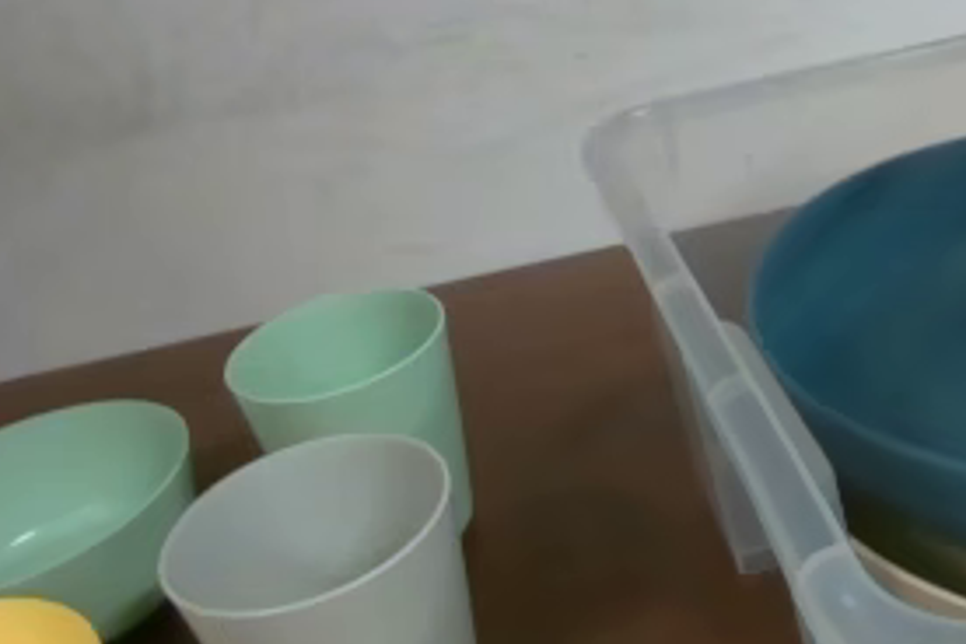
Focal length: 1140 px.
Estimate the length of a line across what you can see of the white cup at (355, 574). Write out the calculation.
True span ≈ 7.0 cm
Edges: (183, 615), (459, 550)
Span in the image = √((459 − 183)² + (615 − 550)²) = 284 px
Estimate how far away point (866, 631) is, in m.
0.163
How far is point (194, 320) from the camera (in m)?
0.618
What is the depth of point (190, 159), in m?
0.579
